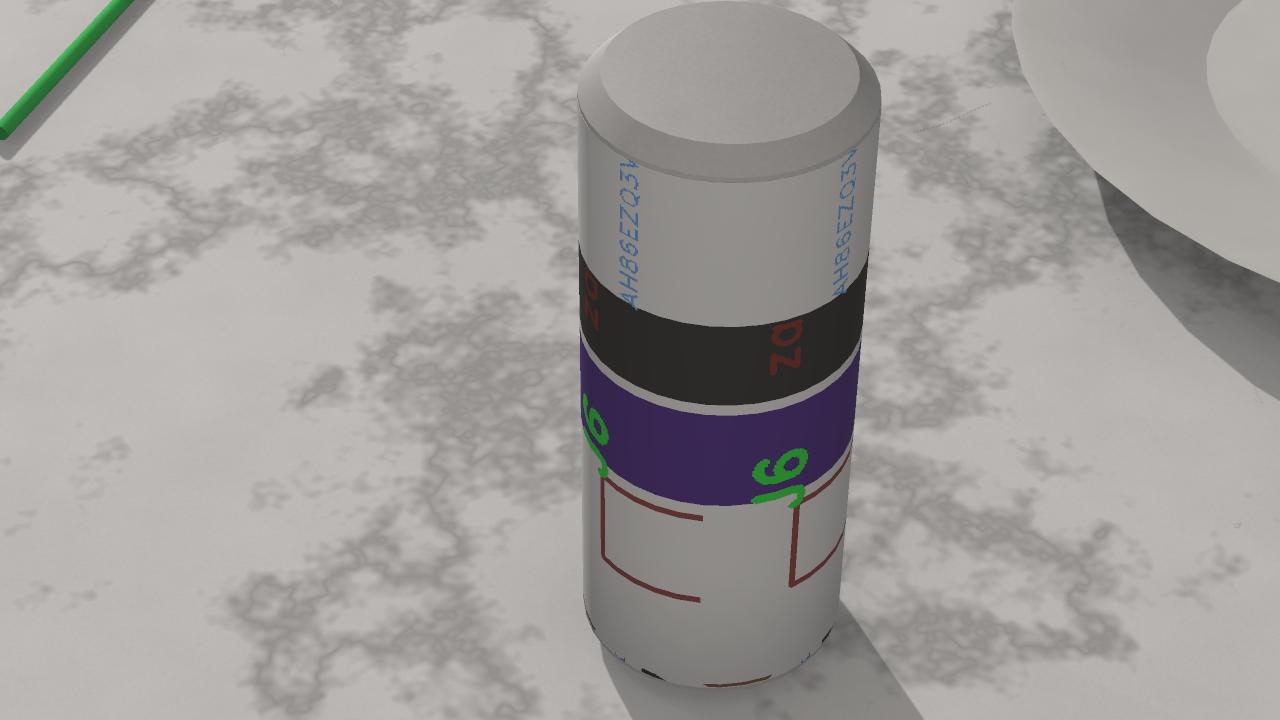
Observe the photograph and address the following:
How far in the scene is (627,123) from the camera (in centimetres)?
40.1

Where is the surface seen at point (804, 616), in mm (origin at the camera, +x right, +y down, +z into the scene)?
(33, 51, 472)

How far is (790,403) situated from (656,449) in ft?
0.087

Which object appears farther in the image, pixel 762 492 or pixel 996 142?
pixel 996 142

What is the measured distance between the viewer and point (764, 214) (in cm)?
40.0

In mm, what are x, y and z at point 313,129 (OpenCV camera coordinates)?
(-87, -61, 632)

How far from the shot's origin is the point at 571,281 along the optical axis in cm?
58.3

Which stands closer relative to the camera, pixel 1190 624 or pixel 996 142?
pixel 1190 624

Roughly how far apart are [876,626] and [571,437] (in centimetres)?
8.7

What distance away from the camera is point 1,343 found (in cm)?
56.4

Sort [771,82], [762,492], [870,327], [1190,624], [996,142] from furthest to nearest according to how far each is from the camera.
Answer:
[996,142] > [870,327] > [1190,624] > [762,492] > [771,82]

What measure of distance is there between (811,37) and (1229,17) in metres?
0.287

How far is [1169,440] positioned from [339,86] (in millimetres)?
247

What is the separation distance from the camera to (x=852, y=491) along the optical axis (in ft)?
1.727

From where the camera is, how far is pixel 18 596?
0.500m

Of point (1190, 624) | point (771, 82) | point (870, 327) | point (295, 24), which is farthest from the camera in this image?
point (295, 24)

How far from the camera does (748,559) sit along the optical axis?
0.453m

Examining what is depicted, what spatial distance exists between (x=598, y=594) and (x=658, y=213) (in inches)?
4.10

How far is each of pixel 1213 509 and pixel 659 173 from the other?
187 mm

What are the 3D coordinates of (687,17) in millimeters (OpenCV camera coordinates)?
(8, -61, 425)

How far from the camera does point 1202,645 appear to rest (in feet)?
1.613

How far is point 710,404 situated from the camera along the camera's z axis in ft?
1.401
